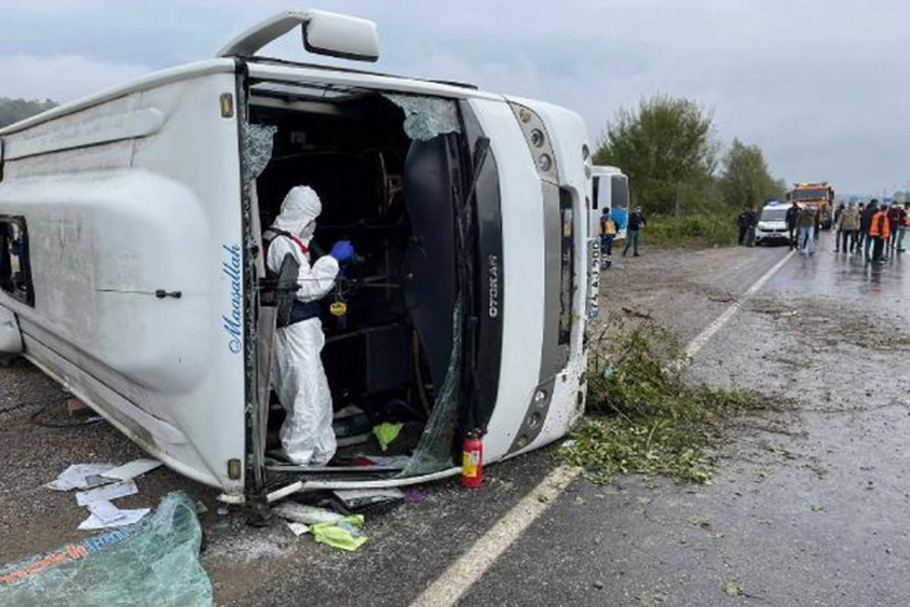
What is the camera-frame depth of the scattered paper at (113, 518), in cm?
363.3
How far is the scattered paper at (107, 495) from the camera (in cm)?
396.8
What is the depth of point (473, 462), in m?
3.97
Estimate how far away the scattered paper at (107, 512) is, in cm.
372.1
